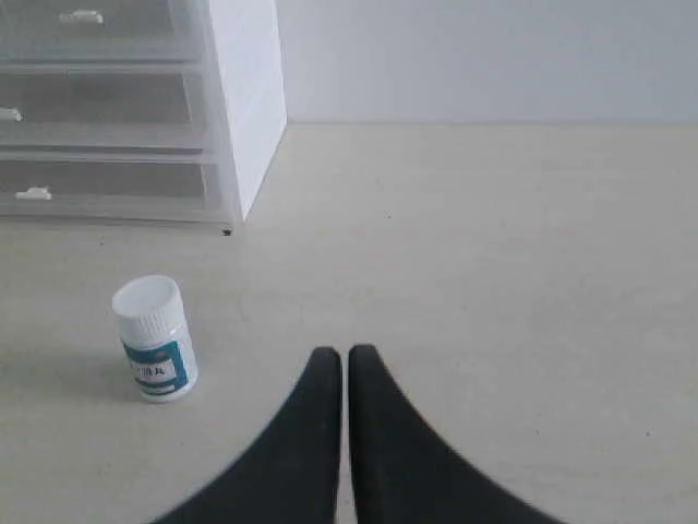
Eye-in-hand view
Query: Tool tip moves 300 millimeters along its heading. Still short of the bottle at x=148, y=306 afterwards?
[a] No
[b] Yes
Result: a
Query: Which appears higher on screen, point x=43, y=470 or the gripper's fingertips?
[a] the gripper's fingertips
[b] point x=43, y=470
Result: a
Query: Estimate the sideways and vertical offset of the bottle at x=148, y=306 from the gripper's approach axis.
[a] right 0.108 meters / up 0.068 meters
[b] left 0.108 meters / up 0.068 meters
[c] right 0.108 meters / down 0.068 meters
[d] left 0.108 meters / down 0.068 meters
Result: d
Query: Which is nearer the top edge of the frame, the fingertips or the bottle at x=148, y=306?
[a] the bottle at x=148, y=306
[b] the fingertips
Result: a
